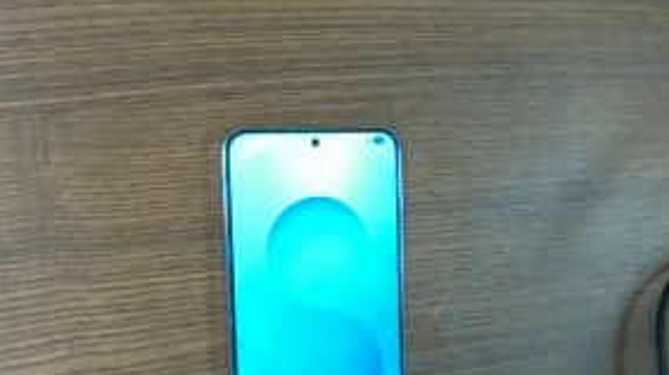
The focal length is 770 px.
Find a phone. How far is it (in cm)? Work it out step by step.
Pixel: (314, 179)
Opposite edges: (232, 320), (403, 318)
Span in pixels = √((403 − 232)² + (320 − 318)²) = 171 px
True span ≈ 6.9 cm
Depth = focal length × true span / span in pixels = 770 × 6.9 / 171 = 31.1 cm
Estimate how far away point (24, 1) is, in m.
0.263
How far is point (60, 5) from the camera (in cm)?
26.7
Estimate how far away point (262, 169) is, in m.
0.288
